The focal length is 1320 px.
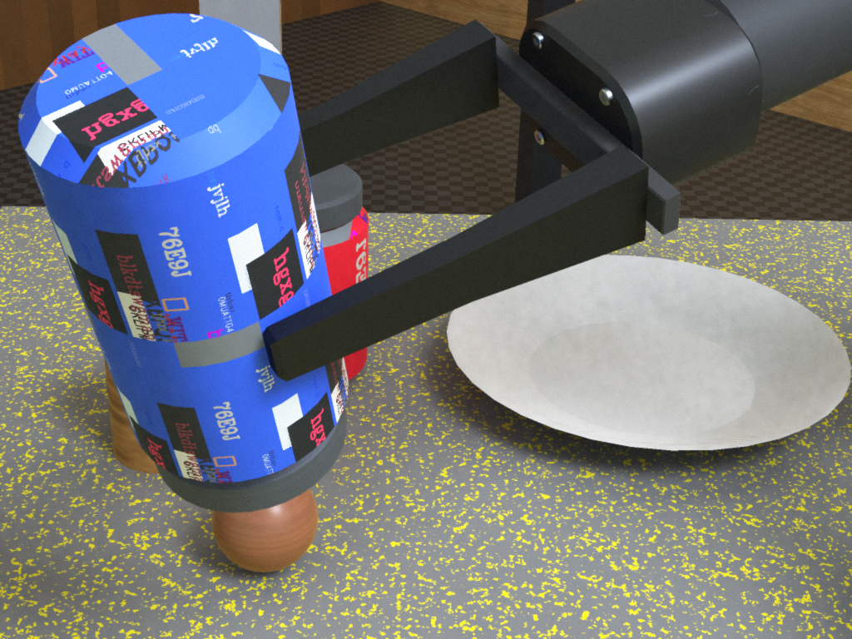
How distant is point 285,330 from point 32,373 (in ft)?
1.237

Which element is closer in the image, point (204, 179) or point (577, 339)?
point (204, 179)

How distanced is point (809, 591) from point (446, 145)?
8.718ft

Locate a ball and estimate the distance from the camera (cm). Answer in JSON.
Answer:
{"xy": [268, 533], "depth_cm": 51.2}

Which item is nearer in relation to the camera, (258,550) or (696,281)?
(258,550)

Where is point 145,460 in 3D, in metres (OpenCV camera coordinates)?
(-0.126, 0.063, 0.592)

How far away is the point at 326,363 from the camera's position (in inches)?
13.48

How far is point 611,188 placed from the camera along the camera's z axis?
1.155 ft

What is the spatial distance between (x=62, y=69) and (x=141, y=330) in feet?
0.215

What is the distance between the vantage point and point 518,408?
60.9cm

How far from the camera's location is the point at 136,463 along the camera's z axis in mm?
594

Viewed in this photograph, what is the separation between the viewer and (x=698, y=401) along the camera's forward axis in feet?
2.155

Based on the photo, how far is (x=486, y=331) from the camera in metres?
0.690

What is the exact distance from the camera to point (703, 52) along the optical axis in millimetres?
373

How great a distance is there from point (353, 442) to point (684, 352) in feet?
0.633

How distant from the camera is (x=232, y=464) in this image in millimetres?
362

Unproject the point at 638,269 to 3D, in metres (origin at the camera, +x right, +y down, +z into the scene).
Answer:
(0.121, -0.028, 0.751)

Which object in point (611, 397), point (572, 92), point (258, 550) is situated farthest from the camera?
point (611, 397)
